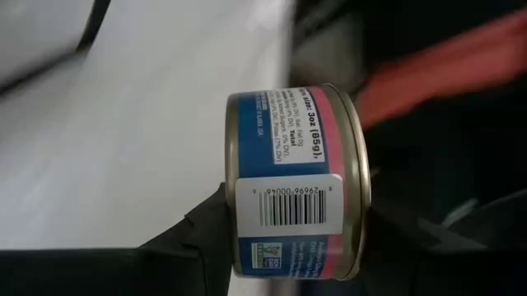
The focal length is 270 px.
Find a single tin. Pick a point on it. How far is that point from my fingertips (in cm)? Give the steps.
Where the fingertips would meet: at (290, 197), depth ≈ 11.0 cm
Single tin: at (296, 182), depth ≈ 8.2 cm
Ahead = object depth − fingertip depth = 8.2 − 11.0 = -2.8 cm
Right of the fingertips ≈ -0.1 cm
Down from the fingertips ≈ -0.9 cm
Straight-line distance = √(ahead² + right² + down²) = √((-2.8)² + (-0.1)² + (-0.9)²) = 2.9 cm
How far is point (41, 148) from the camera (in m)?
0.226
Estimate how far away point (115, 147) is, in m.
0.263
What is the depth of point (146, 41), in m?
0.300
